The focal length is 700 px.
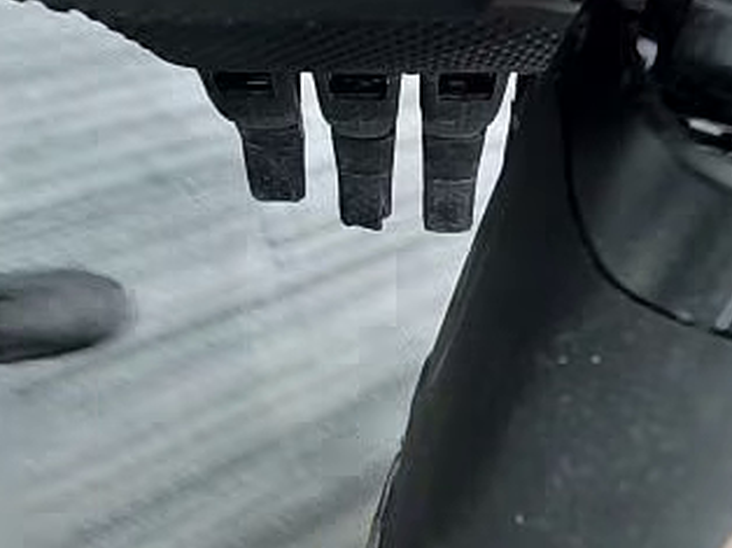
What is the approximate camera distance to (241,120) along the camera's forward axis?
0.431 ft

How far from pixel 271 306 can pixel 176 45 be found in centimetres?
57.0

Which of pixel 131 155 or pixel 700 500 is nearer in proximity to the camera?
pixel 700 500

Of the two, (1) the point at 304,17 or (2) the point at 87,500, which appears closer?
(1) the point at 304,17

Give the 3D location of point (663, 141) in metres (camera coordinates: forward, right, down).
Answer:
(0.050, 0.022, -0.010)

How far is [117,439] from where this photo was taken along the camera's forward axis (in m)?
0.60

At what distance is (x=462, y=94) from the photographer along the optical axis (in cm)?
11.0

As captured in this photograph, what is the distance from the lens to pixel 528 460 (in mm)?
66

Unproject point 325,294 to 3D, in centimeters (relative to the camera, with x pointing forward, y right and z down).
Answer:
(66.9, -3.7, 1.9)

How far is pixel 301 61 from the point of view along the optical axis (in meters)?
0.09

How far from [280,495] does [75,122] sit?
1.185 feet

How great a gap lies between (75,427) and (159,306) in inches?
4.26

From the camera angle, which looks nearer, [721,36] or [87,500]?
[721,36]

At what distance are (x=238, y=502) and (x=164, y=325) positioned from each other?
0.550 feet

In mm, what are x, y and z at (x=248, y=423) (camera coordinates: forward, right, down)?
(645, -100, 128)

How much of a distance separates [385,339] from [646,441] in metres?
0.64

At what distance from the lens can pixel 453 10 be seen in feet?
0.19

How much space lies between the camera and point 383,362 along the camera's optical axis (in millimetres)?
700

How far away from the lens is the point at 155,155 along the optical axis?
600 millimetres

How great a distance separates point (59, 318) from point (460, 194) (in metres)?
0.49

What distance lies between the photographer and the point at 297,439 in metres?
0.67
